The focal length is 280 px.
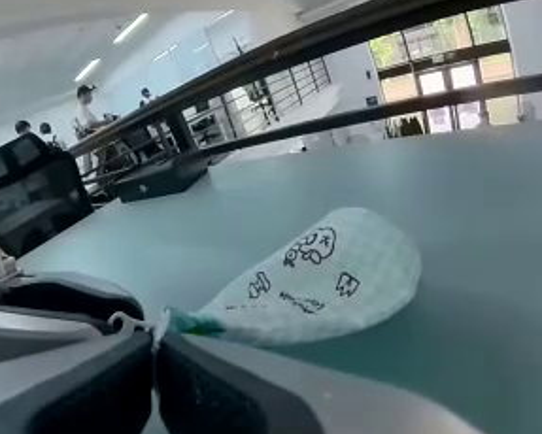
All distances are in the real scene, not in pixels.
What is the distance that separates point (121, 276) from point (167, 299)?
0.125m

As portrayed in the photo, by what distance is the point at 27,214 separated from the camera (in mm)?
906

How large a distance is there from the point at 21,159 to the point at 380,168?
4.244 ft

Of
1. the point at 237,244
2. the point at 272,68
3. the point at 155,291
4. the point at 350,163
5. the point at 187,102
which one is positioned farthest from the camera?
the point at 187,102

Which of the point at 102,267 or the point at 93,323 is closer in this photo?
the point at 93,323

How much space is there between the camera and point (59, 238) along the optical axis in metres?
0.648

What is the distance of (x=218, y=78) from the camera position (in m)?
0.747

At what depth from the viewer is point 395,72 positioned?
6449 millimetres

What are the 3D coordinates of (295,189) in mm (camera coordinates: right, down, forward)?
(43, -46, 512)

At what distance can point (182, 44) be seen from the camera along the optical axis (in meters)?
4.935

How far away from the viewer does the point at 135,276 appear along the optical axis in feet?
1.267

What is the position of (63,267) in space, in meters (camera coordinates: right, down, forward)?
(-0.406, 0.114, 0.470)

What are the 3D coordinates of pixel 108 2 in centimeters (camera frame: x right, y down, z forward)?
(-181.7, -275.1, 259.8)

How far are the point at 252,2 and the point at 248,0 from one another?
4.68 inches

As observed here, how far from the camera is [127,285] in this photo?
1.197ft

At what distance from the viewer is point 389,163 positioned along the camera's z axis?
493 millimetres

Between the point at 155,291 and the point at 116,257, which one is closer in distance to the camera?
the point at 155,291

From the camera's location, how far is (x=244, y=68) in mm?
706

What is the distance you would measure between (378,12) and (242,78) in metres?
0.369

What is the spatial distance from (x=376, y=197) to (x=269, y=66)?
466 mm

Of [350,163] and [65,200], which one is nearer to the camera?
[350,163]

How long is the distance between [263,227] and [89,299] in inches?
12.00

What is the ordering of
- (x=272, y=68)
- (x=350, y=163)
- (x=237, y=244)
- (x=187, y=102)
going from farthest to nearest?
(x=187, y=102) → (x=272, y=68) → (x=350, y=163) → (x=237, y=244)
